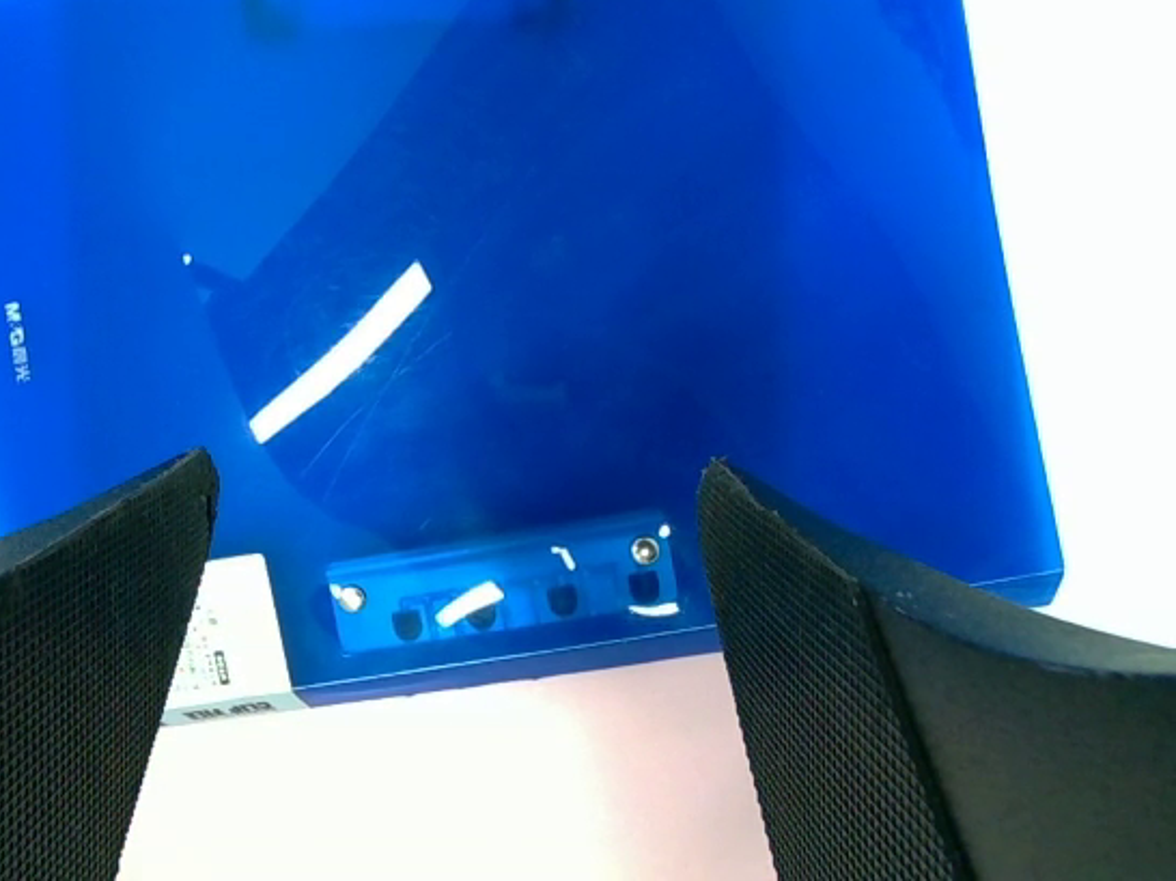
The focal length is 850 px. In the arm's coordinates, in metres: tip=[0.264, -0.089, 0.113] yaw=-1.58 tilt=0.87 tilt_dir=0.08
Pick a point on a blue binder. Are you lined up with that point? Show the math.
Blue binder: at (479, 190)
Where the gripper would land, going straight down: (503, 424)
Error right in the image ≈ -0.008 m
Error up in the image ≈ 0.068 m
Image right, in the arm's axes = (cos(yaw), sin(yaw)) = (cos(-1.58), sin(-1.58)) = (-0.009, -1.000)
Image up, in the arm's axes = (-sin(yaw), cos(yaw)) = (1.000, -0.009)
Move = error right × image right + error up × image up = -0.008 × (-0.009, -1.000) + 0.068 × (1.000, -0.009) = (0.068, 0.007) m
Goal = tip + move = (0.264, -0.089) + (0.068, 0.007) = (0.332, -0.082) m
Distance to move = √(0.068² + 0.007²) = 0.068 m
Lined up (within 0.02 m)? 0.068 ≥ 0.02, so no
